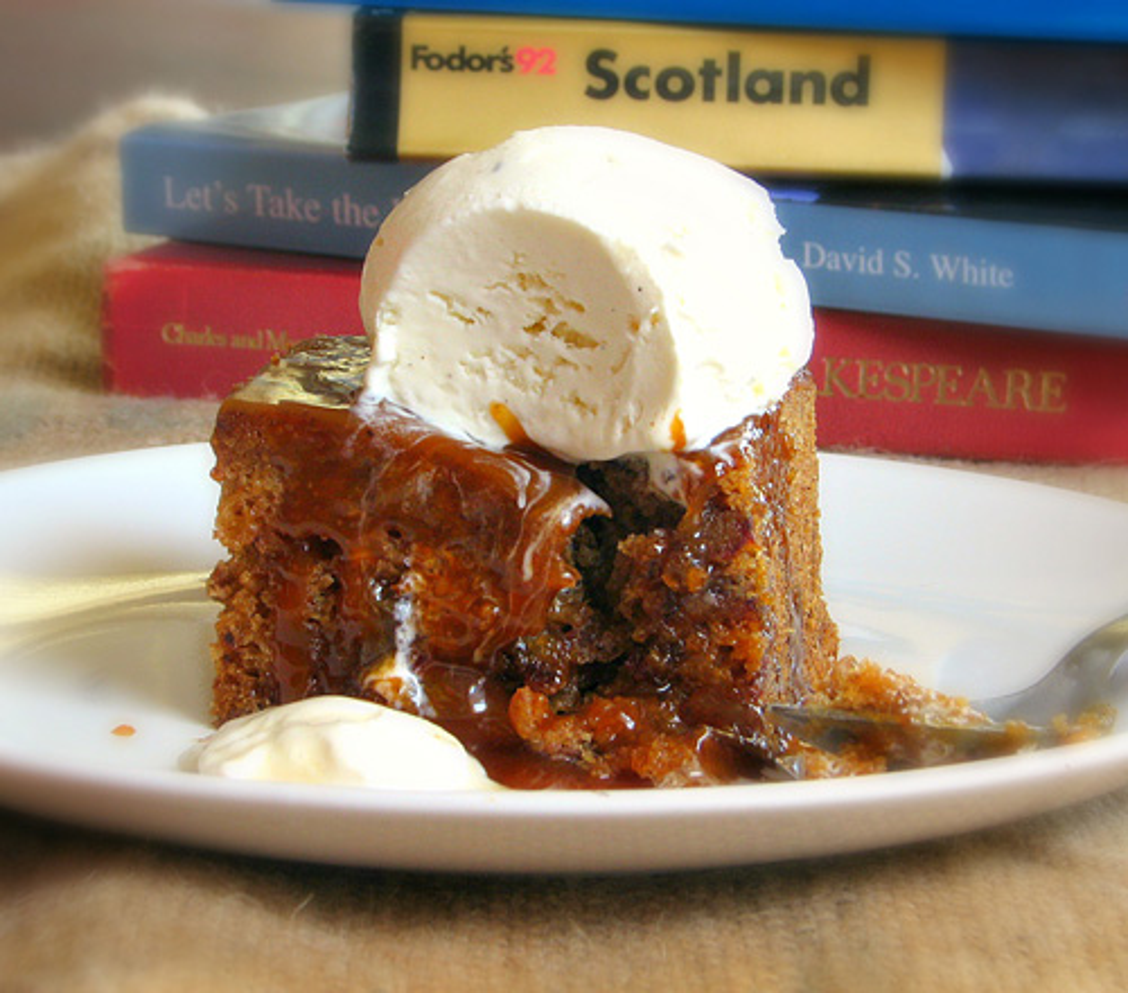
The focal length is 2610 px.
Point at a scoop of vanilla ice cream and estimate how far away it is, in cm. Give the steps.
Pixel: (583, 299)
Edges: (362, 290), (808, 303)
Size in the image = √((808 − 362)² + (303 − 290)²) = 446 px
Real size ≈ 5.3 cm
Depth = focal length × real size ÷ size in the image = 2610 × 5.3 ÷ 446 = 31.0 cm
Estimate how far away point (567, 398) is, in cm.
31.0
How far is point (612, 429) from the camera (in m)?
0.31
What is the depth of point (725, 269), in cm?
30.9
